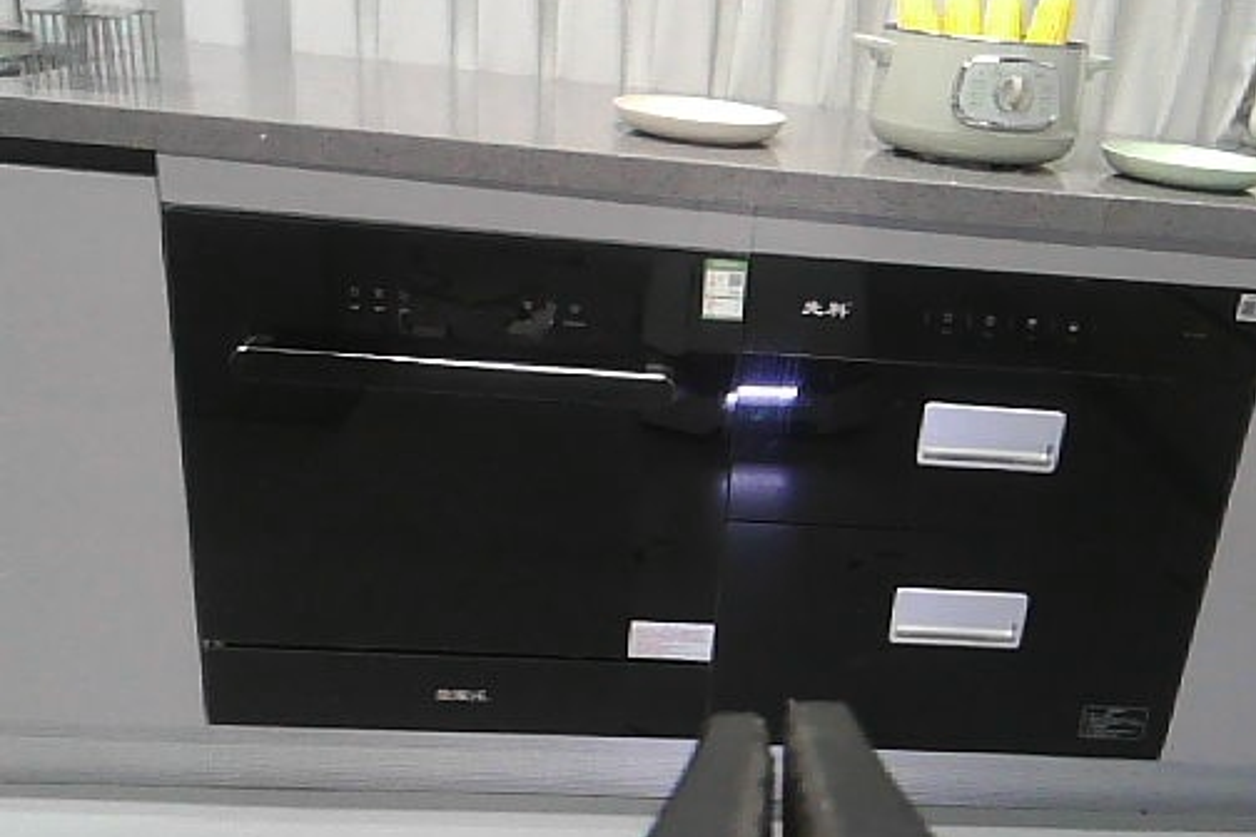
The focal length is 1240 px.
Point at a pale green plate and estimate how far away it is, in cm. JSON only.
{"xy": [1189, 165], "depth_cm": 134.9}
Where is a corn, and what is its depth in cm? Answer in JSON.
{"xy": [1005, 11], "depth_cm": 147.1}
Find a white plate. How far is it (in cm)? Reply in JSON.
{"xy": [699, 118], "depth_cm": 144.0}
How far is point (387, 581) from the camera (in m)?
1.402
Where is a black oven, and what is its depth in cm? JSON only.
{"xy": [452, 459], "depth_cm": 134.8}
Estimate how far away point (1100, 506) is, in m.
1.445
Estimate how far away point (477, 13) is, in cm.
176.5
